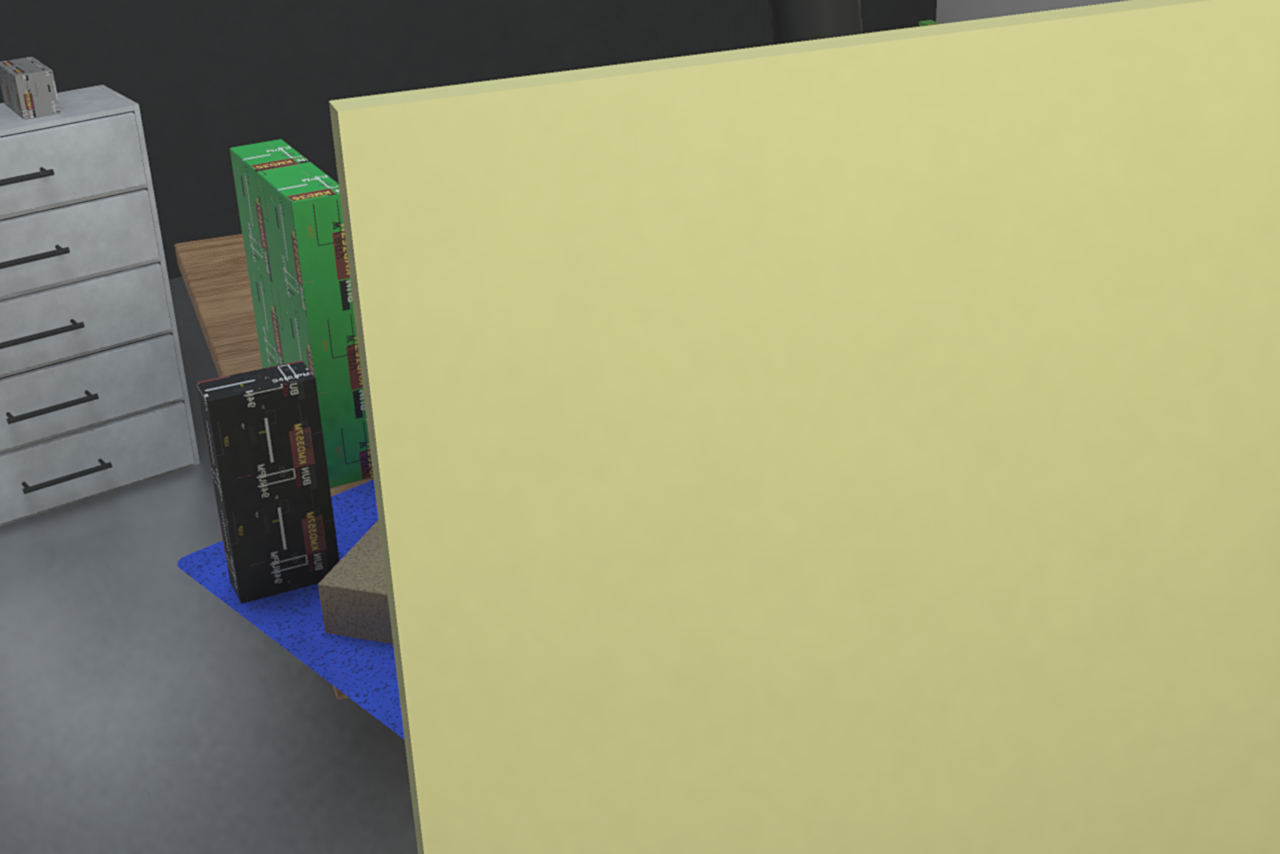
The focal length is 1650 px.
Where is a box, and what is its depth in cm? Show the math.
Pixel: (304, 290)
Endpoints: (280, 139), (331, 487)
Span in pixels = sqrt((331 - 280)**2 + (487 - 139)**2) = 352 px
Physical span ~ 33.9 cm
Distance from the camera = focal length * physical span / span in pixels = 1650 * 33.9 / 352 = 158.9 cm
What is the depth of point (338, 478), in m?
1.56
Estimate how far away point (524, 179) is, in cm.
77.4
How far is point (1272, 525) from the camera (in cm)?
105.4
